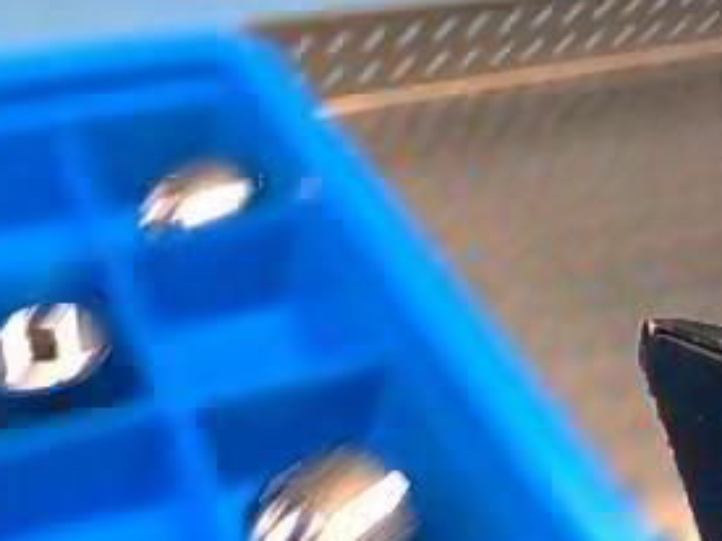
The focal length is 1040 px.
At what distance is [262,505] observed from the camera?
228mm

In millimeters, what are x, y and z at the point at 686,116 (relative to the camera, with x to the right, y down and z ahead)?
(131, -63, 439)

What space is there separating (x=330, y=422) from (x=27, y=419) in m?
0.07

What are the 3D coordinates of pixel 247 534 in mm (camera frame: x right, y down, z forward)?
(-25, 57, 225)

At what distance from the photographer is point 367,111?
1.313 feet

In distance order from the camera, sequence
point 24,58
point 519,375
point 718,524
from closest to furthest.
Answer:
point 718,524 → point 519,375 → point 24,58

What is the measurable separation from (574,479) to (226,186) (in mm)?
131

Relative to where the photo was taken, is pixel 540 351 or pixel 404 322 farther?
pixel 540 351

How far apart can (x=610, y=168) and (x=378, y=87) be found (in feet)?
0.30

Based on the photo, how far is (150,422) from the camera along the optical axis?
22.6 centimetres

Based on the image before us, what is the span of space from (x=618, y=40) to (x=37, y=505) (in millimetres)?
322

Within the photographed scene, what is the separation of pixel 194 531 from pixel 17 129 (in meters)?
0.12

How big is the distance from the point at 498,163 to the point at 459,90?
47 millimetres

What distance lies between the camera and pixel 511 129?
410mm

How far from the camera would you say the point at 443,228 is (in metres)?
0.35

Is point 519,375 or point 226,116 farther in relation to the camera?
point 226,116

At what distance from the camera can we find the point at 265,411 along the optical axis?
240mm

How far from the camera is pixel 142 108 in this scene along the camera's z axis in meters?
0.29

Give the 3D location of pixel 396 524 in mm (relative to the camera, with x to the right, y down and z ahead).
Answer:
(7, 53, 222)

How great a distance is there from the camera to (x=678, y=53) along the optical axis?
470 mm

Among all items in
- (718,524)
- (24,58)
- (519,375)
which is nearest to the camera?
(718,524)

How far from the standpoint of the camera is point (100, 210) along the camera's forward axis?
0.30m
